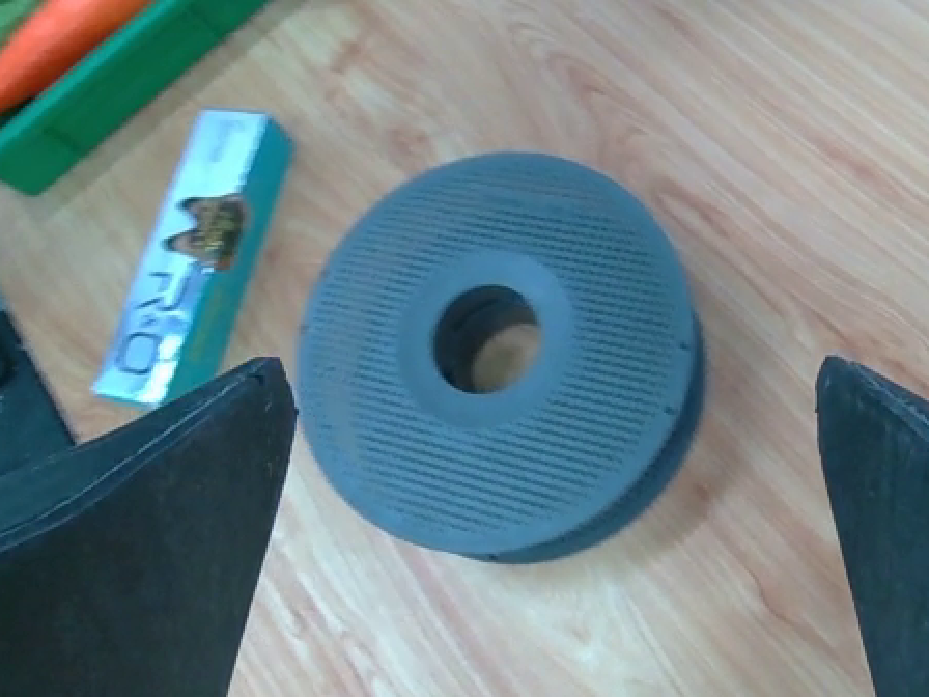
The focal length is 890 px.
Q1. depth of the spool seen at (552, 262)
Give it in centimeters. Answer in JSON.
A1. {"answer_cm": 43.3}

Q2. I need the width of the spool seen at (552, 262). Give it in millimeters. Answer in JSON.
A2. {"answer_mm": 201}

